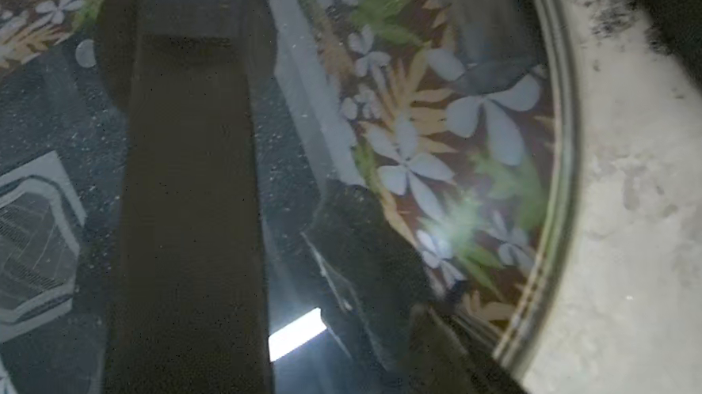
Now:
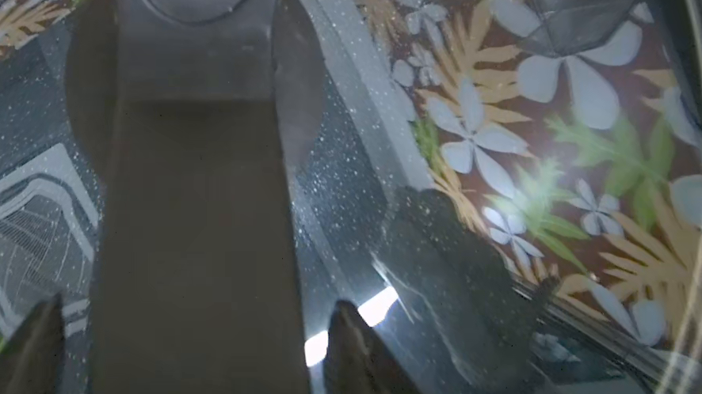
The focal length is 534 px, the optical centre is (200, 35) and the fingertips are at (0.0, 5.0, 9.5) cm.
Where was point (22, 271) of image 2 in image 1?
[2, 260]
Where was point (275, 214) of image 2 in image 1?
[238, 111]
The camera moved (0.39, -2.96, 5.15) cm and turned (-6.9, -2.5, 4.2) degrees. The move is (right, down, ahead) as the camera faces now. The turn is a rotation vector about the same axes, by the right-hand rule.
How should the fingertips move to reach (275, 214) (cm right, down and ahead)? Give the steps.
Match in image 1: (238, 111)
Lens distortion: small
Without the rotation = (238, 111) rotated by (6.9, 2.5, -4.2) degrees = (264, 43)
Disparity in y = 43 - 214 = -171 px
Pixels from centre = 43 - 35 = 8 px
Depth = (focal length * move down - pixels from centre * move ahead) / disparity = (534 * (-2.96) - 8 * 5.15) / (-171) = (-1580.64 - 41.2) / (-171) = -1621.84 / (-171) = 9.5 cm
Right of the camera: about 1.3 cm
Down from the camera: about 3.0 cm
From the fingertips = (right, down, depth) - fingertips = (1.3, 3.0, 9.5) - (0.0, 5.0, 9.5) = (1.3, -2.0, 0.0) cm
Would the fingertips close on that exact spot? no
